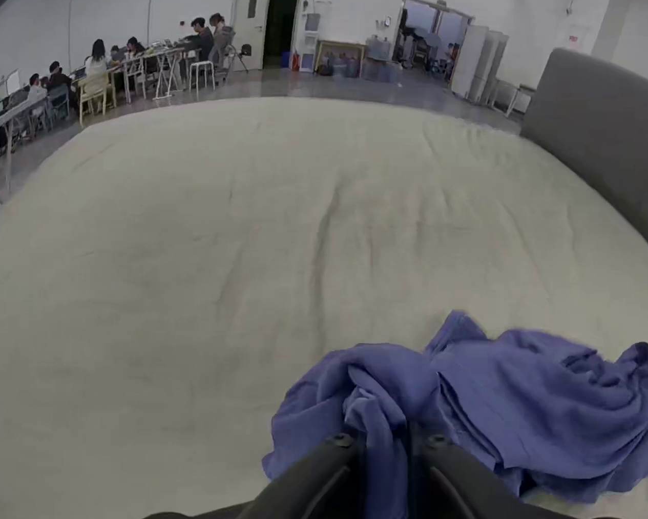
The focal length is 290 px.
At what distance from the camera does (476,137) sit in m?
0.83

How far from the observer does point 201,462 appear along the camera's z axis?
0.549ft

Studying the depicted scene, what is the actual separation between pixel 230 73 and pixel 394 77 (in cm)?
338.0

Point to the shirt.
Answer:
(482, 404)

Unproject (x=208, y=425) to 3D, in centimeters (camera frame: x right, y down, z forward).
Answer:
(-9.4, 12.0, 18.9)

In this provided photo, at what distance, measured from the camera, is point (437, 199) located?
454 mm

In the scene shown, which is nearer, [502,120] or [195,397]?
[195,397]

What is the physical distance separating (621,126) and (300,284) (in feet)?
3.74

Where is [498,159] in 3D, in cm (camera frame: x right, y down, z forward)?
(47.2, -30.2, 69.1)

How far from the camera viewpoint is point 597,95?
63.3 centimetres

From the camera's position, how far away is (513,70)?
5447 millimetres

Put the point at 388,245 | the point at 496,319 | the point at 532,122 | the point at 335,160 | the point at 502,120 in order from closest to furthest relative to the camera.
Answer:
the point at 496,319 < the point at 388,245 < the point at 335,160 < the point at 532,122 < the point at 502,120

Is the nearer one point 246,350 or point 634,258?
point 246,350

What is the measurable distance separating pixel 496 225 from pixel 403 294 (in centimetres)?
24.8

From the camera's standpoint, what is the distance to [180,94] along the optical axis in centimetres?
388.2

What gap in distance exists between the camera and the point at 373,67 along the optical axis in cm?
522.6

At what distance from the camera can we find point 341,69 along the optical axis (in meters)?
5.28

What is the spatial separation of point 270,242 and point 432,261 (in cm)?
19.5
